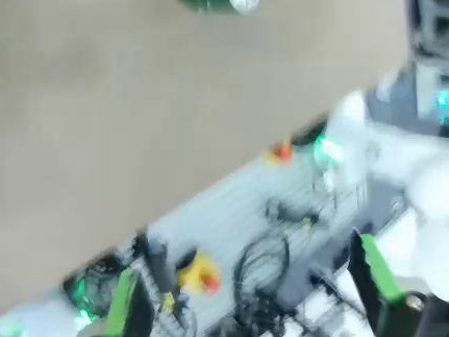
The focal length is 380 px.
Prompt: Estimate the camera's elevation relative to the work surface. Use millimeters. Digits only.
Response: 486

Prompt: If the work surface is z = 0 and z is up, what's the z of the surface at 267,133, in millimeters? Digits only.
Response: 0

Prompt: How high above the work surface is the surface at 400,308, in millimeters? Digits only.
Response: 453

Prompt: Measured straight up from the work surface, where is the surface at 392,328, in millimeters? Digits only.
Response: 456

